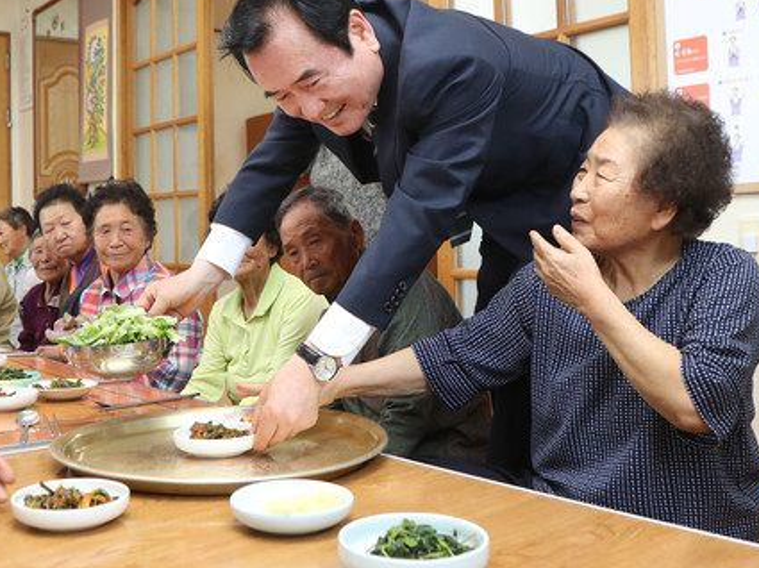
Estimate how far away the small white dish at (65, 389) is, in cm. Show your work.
Edge pixels: (32, 386), (98, 384)
Actual span across the line of sight: about 13.5 cm
Apparent span = sqrt((98 - 32)^2 + (386 - 384)^2) = 66 px
Focal length: about 900 px
Depth = focal length * actual span / apparent span = 900 * 13.5 / 66 = 184.1 cm
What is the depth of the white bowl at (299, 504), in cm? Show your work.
Edge pixels: (229, 505), (353, 505)
Actual span across the line of sight: about 13.5 cm
Apparent span = 353 - 229 = 124 px
Depth = focal length * actual span / apparent span = 900 * 13.5 / 124 = 98.0 cm
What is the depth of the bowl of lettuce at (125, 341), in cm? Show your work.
Edge pixels: (56, 339), (180, 339)
Actual span across the line of sight: about 21.5 cm
Apparent span = 180 - 56 = 124 px
Depth = focal length * actual span / apparent span = 900 * 21.5 / 124 = 156.0 cm
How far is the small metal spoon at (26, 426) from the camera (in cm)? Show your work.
Edge pixels: (27, 409), (27, 443)
Actual span across the line of sight: about 5.9 cm
Apparent span = 443 - 409 = 34 px
Depth = focal length * actual span / apparent span = 900 * 5.9 / 34 = 156.2 cm
